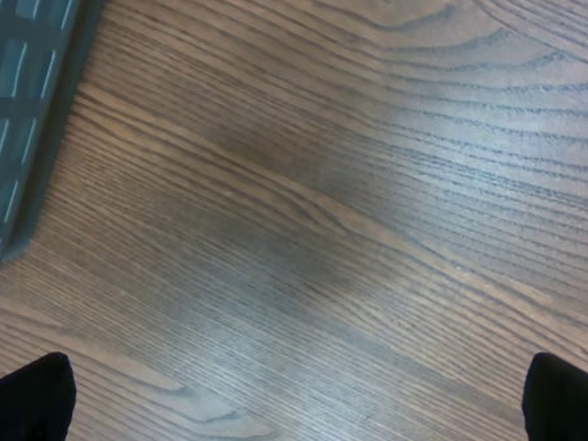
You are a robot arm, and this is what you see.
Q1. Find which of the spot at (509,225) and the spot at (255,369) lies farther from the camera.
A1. spot at (255,369)

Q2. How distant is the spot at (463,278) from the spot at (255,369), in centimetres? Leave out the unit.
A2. 15

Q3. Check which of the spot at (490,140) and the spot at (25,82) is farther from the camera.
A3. spot at (490,140)

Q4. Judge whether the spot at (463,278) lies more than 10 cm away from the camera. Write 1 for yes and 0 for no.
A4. 1

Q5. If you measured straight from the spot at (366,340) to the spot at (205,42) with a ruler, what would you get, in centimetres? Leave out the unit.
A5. 21

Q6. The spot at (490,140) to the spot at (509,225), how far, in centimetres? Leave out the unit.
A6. 5

